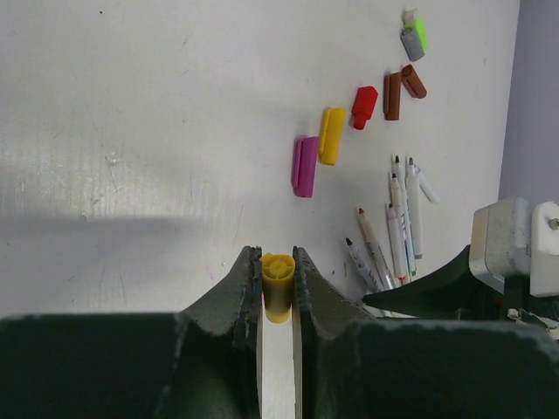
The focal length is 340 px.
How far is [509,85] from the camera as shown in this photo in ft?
1.986

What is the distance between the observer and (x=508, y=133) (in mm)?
629

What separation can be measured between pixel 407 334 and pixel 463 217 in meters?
0.523

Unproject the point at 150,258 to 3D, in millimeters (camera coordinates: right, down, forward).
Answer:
(-62, 22, 165)

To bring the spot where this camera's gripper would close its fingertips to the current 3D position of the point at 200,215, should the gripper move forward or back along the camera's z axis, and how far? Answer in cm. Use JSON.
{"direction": "forward", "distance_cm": 3.3}

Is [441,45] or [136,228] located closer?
[136,228]

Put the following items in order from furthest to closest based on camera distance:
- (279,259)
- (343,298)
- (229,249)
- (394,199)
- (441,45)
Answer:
(441,45) → (394,199) → (229,249) → (279,259) → (343,298)

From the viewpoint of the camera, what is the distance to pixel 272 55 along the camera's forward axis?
206 mm

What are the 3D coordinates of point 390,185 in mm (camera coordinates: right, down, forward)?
(106, -26, 327)

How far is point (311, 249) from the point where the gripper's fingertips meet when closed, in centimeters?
10.5

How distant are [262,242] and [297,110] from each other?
9.0 cm

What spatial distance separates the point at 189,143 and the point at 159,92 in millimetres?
28

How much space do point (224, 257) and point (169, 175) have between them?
0.187 feet

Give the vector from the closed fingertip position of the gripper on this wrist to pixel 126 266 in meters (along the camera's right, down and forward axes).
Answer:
(-0.071, 0.007, 0.007)

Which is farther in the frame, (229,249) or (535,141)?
(535,141)

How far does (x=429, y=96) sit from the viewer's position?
368mm

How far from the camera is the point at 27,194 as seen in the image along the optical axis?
0.128m

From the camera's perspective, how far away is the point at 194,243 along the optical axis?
0.181 m

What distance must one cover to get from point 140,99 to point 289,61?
4.10 inches

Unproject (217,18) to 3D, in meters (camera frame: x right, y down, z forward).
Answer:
(-0.033, -0.101, 0.177)

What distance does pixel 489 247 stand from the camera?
0.541 ft

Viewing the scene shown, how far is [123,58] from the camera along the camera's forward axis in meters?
0.147

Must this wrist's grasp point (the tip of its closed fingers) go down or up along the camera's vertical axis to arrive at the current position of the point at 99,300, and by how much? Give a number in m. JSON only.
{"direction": "down", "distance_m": 0.021}

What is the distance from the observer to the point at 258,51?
19.9cm

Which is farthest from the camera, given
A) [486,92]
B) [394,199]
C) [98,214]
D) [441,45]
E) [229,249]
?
[486,92]

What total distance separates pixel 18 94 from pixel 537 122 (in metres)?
0.752

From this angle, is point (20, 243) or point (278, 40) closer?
point (20, 243)
